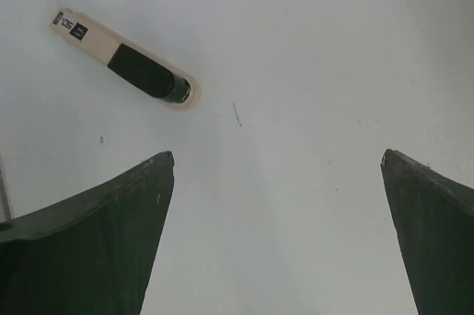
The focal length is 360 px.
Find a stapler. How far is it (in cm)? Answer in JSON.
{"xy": [125, 61], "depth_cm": 31.9}
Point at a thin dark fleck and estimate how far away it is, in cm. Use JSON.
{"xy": [237, 115], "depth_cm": 35.1}
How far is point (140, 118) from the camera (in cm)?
35.1
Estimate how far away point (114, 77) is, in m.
0.353
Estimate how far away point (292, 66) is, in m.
0.353
